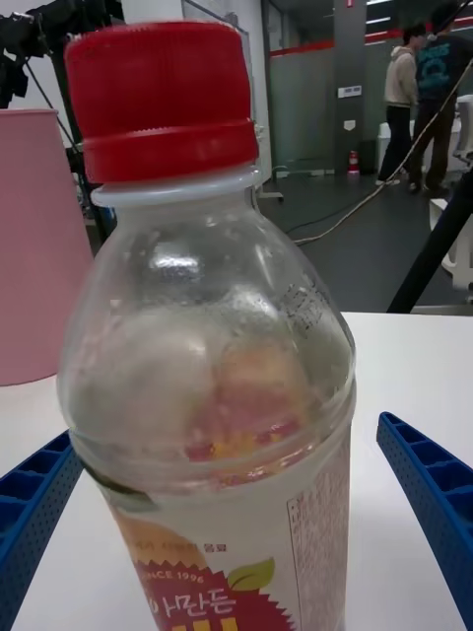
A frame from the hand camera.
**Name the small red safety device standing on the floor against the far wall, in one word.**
Extinguisher

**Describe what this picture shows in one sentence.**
A clear plastic bottle with a red cap and a printed label stands on a white table between two blue gripper fingers, with a pink container to the left and two people standing in the background of an indoor space.

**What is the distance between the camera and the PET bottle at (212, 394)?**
About 65 mm.

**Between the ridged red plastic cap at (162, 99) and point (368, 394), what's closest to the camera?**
The ridged red plastic cap at (162, 99).

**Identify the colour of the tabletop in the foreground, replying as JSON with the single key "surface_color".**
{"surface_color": "white"}

